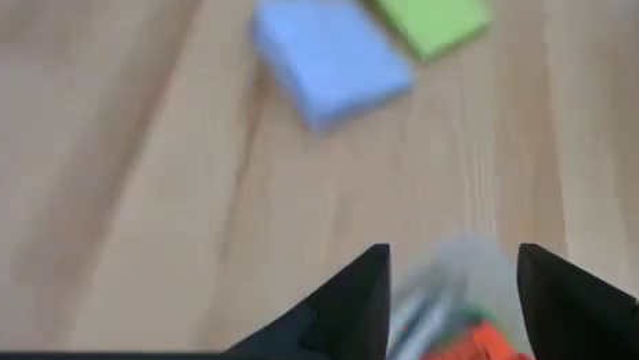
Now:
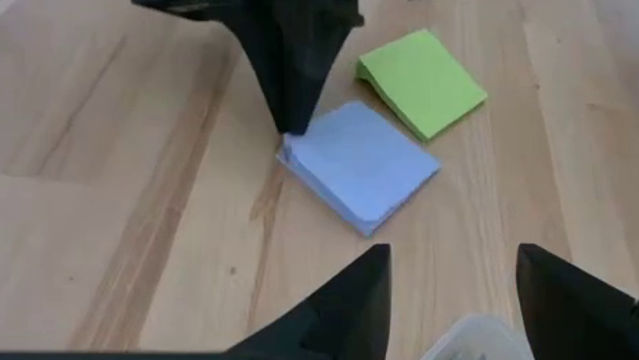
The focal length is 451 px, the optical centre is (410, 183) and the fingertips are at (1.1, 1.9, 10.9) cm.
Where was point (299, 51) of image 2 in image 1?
out of view
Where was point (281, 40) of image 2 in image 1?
out of view
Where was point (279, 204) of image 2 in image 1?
[262, 107]
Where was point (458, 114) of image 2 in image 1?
[459, 32]
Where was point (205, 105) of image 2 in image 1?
out of view
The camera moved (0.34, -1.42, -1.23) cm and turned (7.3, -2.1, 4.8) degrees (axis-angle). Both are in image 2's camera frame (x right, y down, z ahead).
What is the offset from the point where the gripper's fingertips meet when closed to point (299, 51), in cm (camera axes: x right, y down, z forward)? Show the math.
Same point in image 1: out of view, so can't triangulate
Depth by eye ~ 24.4 cm
Right of the camera = (x - centre x) * depth / focal length = (299 - 410) * 24.4 / 451 = -6.0 cm
Down from the camera = (y - centre y) * depth / focal length = (51 - 183) * 24.4 / 451 = -7.1 cm
Offset = (right, down, depth) - fingertips = (-6.0, -7.1, 24.4) - (1.1, 1.9, 10.9) = (-7.1, -9.0, 13.5) cm
Is that point where the fingertips would close? no
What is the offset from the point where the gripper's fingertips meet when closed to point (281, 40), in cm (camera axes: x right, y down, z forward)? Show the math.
Same point in image 1: out of view, so can't triangulate
Depth by eye ~ 25.3 cm
Right of the camera = (x - centre x) * depth / focal length = (281 - 410) * 25.3 / 451 = -7.2 cm
Down from the camera = (y - centre y) * depth / focal length = (40 - 183) * 25.3 / 451 = -8.0 cm
Offset = (right, down, depth) - fingertips = (-7.2, -8.0, 25.3) - (1.1, 1.9, 10.9) = (-8.3, -9.9, 14.4) cm
Is that point where the fingertips would close? no
